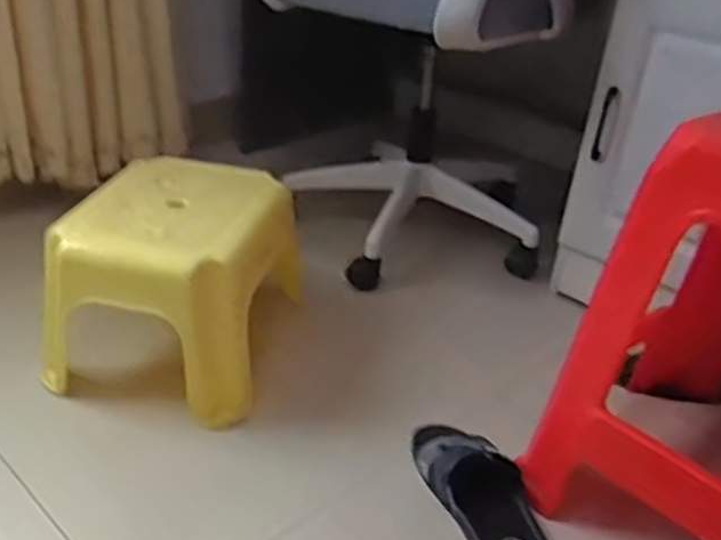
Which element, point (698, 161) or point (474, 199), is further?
point (474, 199)

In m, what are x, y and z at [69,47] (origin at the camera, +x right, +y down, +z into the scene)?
(-0.575, -0.438, 1.520)

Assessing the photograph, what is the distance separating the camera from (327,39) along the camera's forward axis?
201.6cm

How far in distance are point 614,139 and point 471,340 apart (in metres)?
0.420

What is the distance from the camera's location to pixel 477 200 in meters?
1.588

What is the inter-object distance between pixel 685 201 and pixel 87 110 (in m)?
1.213

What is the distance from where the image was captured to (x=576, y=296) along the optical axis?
4.878 feet

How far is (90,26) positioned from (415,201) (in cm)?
73.7

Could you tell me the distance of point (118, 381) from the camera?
110.5 cm

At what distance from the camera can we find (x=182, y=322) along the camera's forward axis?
1.002 meters

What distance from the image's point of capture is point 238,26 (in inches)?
77.70

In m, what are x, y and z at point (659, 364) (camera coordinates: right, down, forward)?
(0.456, 0.148, 1.252)

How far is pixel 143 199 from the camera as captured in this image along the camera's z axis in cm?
112.8

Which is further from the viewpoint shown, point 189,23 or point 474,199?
point 189,23

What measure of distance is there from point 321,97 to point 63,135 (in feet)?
2.523

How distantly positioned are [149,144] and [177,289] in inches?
32.96

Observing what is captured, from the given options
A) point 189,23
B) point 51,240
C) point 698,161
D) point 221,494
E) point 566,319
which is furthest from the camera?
point 189,23

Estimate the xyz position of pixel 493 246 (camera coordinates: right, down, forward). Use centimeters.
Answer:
(25.8, -4.6, 159.2)

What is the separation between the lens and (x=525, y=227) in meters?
1.556

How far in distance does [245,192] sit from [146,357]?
1.001ft

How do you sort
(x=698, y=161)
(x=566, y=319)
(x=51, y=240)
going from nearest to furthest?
(x=698, y=161), (x=51, y=240), (x=566, y=319)

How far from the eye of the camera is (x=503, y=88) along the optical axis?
1.872 meters

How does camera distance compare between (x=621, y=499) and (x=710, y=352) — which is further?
(x=710, y=352)
